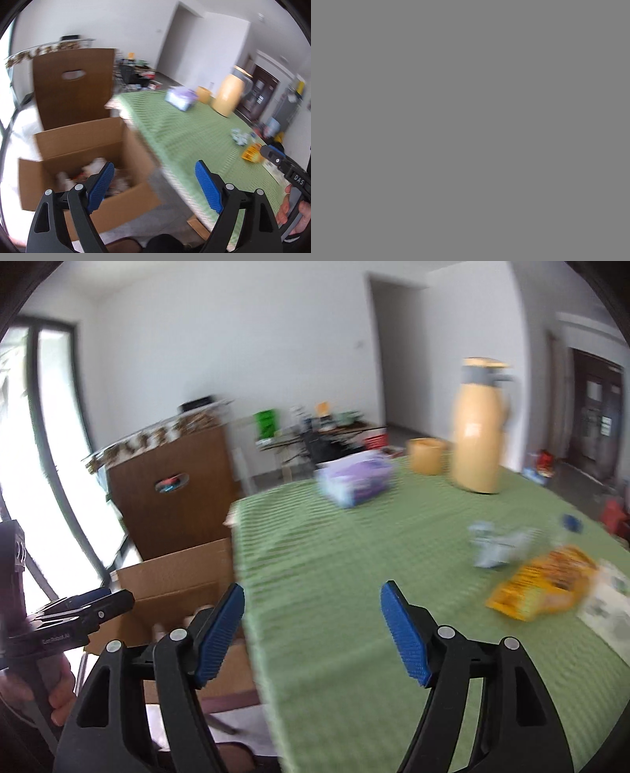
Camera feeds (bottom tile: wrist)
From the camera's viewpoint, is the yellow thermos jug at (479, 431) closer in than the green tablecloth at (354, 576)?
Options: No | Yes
No
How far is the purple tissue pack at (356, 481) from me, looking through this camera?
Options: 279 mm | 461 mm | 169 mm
461 mm
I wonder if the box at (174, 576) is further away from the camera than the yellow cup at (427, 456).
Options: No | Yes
No
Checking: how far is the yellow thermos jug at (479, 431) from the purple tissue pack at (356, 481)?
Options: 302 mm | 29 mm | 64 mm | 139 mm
302 mm
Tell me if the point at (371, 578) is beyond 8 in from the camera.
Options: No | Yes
Yes
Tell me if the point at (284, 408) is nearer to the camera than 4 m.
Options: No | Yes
Yes
